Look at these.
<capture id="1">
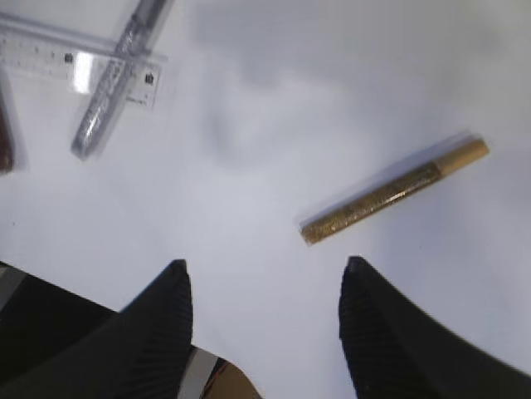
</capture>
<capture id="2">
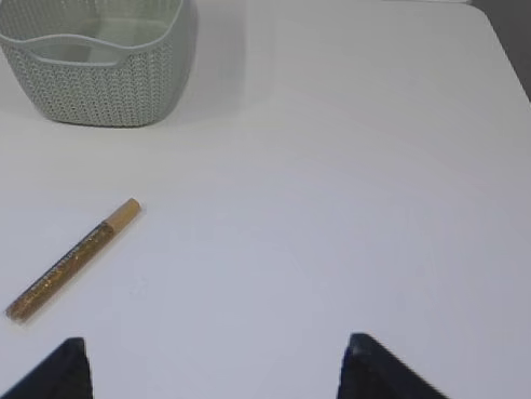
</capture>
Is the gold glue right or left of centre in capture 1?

right

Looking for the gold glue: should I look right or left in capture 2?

left

